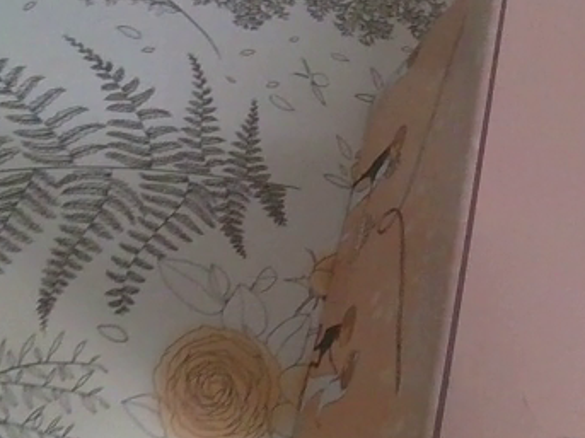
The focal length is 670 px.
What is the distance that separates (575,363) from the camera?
14.5cm

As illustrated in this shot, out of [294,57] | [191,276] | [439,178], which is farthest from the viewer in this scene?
[294,57]

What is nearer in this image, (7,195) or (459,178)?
(459,178)

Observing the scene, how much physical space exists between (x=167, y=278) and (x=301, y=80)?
9.7 centimetres

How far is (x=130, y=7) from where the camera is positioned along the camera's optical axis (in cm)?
24.4

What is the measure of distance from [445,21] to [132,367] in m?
0.14

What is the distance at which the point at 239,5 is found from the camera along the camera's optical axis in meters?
0.26

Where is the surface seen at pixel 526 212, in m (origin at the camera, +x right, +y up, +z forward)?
(0.053, 0.001, 0.155)

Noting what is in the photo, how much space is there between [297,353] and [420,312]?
0.244ft

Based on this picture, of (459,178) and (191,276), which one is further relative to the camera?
(191,276)

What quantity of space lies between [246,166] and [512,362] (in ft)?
0.41

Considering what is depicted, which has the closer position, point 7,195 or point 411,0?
point 7,195

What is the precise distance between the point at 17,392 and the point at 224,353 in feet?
0.20

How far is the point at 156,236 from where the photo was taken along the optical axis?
21.3 cm

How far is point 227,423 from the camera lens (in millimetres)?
197

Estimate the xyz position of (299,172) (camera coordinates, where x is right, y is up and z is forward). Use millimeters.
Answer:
(2, 16, 242)

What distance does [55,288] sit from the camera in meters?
0.20

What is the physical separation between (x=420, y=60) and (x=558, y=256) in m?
0.10

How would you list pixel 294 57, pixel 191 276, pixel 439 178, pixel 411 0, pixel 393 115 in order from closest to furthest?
pixel 439 178 → pixel 191 276 → pixel 393 115 → pixel 294 57 → pixel 411 0

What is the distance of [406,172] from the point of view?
194 mm

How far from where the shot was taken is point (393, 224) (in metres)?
0.19

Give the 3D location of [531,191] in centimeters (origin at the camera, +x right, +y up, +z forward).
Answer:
(5.5, 0.6, 15.8)

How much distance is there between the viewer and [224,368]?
20.4 centimetres
